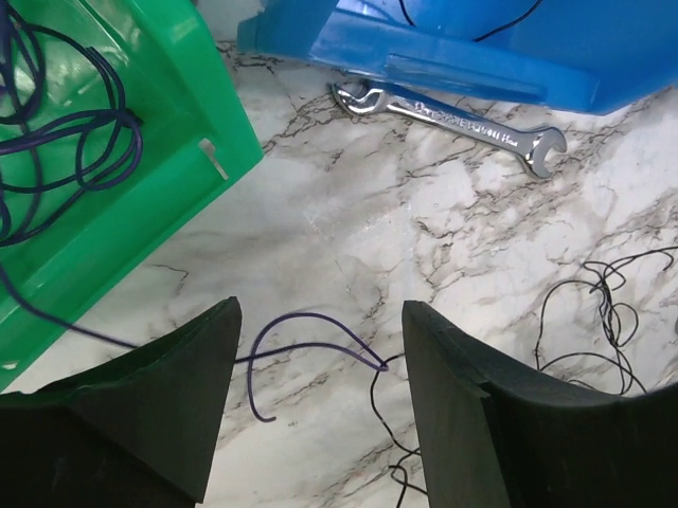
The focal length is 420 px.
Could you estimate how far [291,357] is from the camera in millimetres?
212

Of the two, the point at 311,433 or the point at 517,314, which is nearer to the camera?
the point at 311,433

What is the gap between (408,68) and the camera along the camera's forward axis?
13.3 cm

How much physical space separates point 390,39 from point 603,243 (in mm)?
249

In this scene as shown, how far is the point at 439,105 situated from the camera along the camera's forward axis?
0.198 metres

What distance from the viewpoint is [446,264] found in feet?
0.778

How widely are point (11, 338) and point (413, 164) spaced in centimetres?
17.3

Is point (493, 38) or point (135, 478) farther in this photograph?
point (493, 38)

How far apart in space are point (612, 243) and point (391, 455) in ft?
0.718

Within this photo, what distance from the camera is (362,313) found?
8.76 inches

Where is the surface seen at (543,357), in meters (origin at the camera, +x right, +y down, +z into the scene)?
(0.151, 0.073, 0.308)

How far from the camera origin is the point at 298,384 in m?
0.219

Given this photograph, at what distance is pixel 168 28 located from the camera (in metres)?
0.080

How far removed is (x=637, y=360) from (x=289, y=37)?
1.365 feet

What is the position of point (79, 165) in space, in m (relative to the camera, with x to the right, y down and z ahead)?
(-0.091, -0.033, 0.143)

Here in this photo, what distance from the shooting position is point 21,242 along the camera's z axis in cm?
14.2

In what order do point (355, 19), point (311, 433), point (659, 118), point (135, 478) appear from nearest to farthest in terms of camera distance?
point (135, 478) < point (355, 19) < point (311, 433) < point (659, 118)

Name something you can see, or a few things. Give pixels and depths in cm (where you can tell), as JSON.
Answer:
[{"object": "black scribble", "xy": [606, 286], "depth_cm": 31.4}, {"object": "blue bin", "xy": [477, 54], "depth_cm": 14.0}, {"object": "wrench", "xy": [456, 115], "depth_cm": 20.3}, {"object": "green bin", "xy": [160, 159], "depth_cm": 12.2}, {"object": "blue wire", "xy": [308, 337]}]
